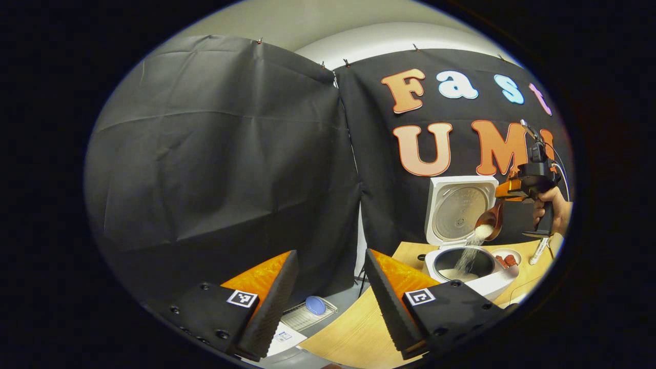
The blue disc near (318,305) — depth? Use a full sentence.
=> The blue disc near (318,305) is at a depth of 0.928 m.
Does the point at (296,181) or the point at (396,73) sit farther from the camera? Use a full sentence.
=> Of the point at (296,181) and the point at (396,73), the one farther from the camera is the point at (396,73).
Depth estimate for the point at (265,92), please. Use a full sentence.
=> The distance from the camera to the point at (265,92) is 0.516 m.
depth from camera for the point at (244,213)
Use a full sentence.
=> The range from the camera to the point at (244,213) is 0.435 m.
Tell me the distance from the camera to the point at (257,89). Use a full sentence.
=> The distance from the camera to the point at (257,89) is 0.481 m.
How far off is the point at (396,73) from the blue disc near (318,305)? Use a full sentence.
=> The 3D distance between the blue disc near (318,305) and the point at (396,73) comes to 1.935 m.
How much larger is the depth of the point at (347,303) than that of the point at (264,208)? Use a full sentence.
=> Behind the point at (264,208), at a greater camera distance, sits the point at (347,303), by 0.654 m.
